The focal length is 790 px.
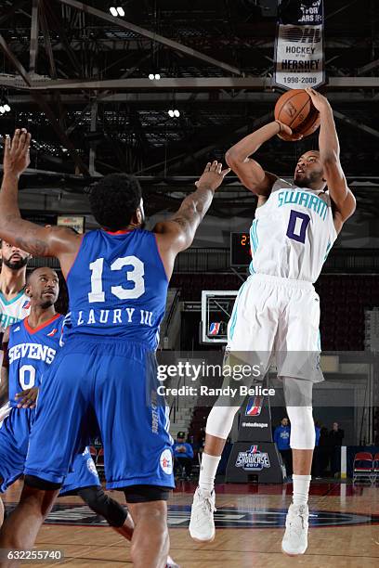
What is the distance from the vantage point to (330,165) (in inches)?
188

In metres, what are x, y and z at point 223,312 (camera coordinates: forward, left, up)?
(16.08, -0.69, -0.57)

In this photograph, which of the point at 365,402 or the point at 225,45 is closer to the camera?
the point at 225,45

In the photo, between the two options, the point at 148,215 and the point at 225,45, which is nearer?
the point at 225,45

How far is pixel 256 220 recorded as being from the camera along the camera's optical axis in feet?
16.8

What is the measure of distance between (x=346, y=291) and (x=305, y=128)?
22862 mm

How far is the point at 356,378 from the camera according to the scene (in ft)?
79.3

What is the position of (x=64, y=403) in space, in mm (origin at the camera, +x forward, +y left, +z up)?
(3578, 564, -539)

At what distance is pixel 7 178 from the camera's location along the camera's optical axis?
394 cm

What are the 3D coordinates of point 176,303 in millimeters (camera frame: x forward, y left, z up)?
(26938, 457, -678)

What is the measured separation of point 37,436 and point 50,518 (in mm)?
5987

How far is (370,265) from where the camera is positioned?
90.2 feet

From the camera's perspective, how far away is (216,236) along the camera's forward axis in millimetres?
28000

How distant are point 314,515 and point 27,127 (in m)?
15.3

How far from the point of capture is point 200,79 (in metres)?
14.3

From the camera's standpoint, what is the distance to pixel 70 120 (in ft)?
72.9

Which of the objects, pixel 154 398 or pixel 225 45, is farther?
pixel 225 45

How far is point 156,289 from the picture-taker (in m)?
3.77

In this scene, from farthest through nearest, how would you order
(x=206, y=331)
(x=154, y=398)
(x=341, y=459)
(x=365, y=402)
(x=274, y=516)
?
(x=365, y=402)
(x=341, y=459)
(x=206, y=331)
(x=274, y=516)
(x=154, y=398)

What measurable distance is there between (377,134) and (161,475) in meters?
16.8

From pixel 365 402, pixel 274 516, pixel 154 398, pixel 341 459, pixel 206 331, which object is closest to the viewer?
pixel 154 398

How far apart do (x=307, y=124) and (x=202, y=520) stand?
2516 mm

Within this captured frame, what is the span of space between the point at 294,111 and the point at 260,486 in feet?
40.0
